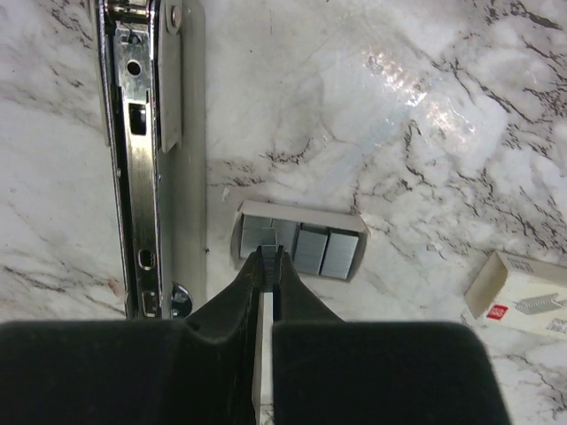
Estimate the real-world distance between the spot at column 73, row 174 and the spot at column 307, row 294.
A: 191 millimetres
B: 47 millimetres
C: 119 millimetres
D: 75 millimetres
C: 119 millimetres
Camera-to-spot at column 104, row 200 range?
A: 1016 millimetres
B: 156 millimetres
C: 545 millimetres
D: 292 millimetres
B: 156 millimetres
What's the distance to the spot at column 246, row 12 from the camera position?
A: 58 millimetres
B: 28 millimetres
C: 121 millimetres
C: 121 millimetres
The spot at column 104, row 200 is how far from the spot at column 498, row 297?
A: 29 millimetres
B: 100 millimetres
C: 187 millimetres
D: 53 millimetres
C: 187 millimetres
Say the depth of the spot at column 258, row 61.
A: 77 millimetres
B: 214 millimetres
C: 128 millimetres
C: 128 millimetres
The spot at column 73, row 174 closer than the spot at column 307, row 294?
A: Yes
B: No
B: No
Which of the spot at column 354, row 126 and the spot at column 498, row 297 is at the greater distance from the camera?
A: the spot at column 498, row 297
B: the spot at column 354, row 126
A: the spot at column 498, row 297
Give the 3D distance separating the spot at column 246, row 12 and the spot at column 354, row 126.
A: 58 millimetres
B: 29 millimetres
A: 58 millimetres
